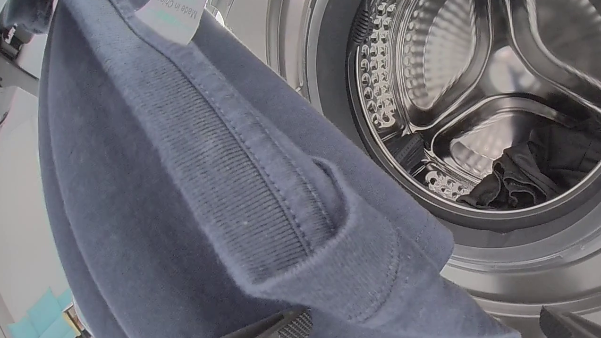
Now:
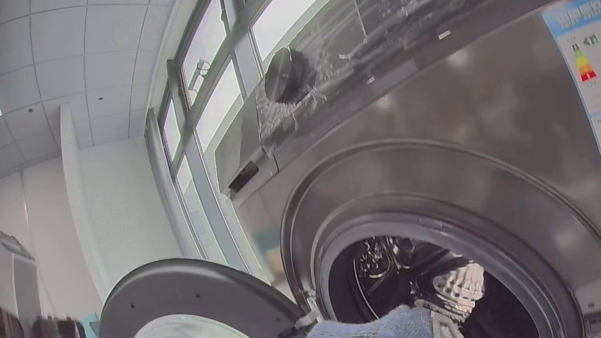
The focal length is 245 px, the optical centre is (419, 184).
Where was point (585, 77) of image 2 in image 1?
out of view
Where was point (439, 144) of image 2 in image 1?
out of view
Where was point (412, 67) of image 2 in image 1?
out of view
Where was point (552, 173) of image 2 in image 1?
out of view
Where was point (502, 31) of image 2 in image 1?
out of view
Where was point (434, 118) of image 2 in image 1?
out of view
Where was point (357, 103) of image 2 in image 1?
out of view
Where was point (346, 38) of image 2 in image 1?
out of view
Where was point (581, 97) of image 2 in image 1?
out of view
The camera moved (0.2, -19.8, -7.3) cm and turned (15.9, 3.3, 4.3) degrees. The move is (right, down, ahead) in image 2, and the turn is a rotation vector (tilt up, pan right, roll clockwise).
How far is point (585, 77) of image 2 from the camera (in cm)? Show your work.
Match in image 1: out of view, so can't triangulate
Estimated depth ≈ 12.9 cm
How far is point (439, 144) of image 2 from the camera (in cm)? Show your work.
Match in image 1: out of view, so can't triangulate
Estimated depth ≈ 18.5 cm
